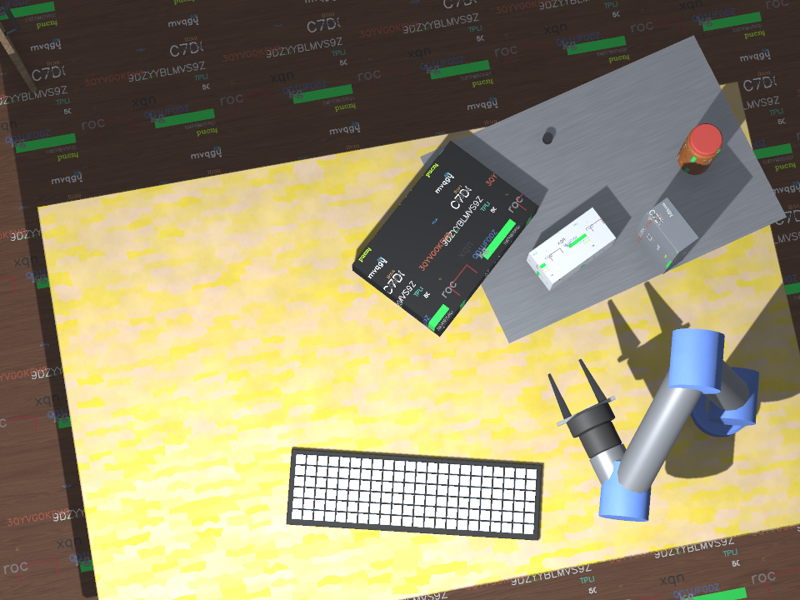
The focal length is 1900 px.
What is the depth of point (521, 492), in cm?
326.9
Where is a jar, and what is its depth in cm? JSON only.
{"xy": [700, 148], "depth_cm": 326.1}
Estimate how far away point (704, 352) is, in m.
2.85
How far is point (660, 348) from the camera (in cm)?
333.6
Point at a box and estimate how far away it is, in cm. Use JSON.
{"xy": [445, 238], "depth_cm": 331.4}
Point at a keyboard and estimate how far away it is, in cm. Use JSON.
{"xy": [414, 494], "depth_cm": 327.0}
